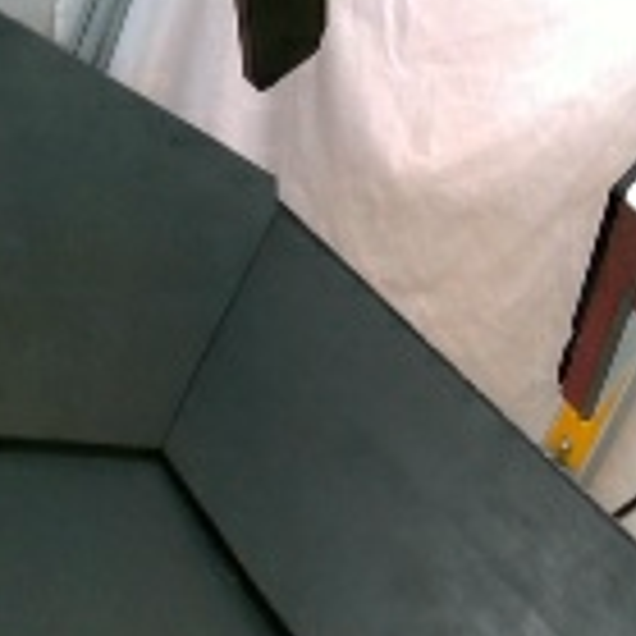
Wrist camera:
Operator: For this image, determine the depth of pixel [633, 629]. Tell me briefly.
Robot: 0.427 metres.
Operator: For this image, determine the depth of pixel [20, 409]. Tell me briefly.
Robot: 0.447 metres.
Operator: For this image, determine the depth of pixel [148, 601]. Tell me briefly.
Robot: 0.411 metres.
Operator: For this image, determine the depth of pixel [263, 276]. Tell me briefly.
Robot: 0.615 metres.
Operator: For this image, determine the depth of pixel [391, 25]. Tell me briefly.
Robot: 0.732 metres.
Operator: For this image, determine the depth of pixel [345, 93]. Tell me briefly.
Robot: 0.745 metres.
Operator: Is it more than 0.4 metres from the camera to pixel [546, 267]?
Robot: Yep
